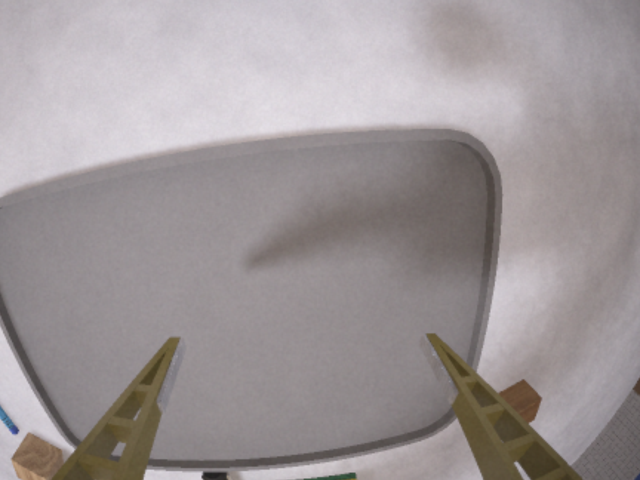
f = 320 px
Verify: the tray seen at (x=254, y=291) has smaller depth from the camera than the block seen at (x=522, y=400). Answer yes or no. Yes
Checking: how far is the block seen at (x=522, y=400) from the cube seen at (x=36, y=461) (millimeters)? Approximately 415 mm.
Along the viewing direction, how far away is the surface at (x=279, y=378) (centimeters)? I'd say 18 cm.
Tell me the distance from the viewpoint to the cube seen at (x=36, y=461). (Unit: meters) It's roughly 0.15 m from the lens.
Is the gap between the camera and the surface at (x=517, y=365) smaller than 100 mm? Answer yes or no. No
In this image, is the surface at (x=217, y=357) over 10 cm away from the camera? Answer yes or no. Yes
